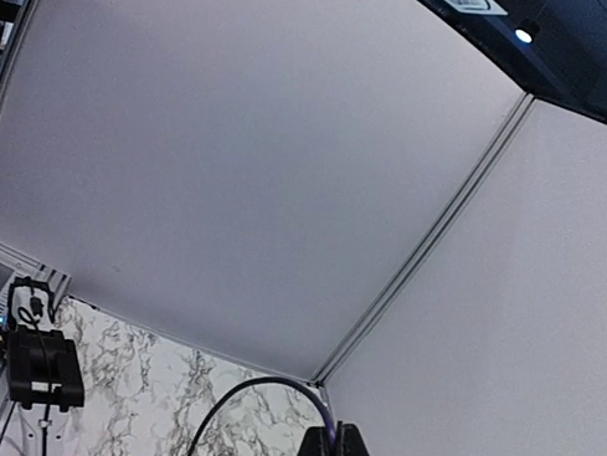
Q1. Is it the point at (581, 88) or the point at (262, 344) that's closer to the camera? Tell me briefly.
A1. The point at (262, 344), it seems.

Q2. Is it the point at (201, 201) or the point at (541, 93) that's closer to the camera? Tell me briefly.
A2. The point at (201, 201), it seems.

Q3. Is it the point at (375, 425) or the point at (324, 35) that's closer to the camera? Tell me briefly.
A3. The point at (324, 35), it seems.

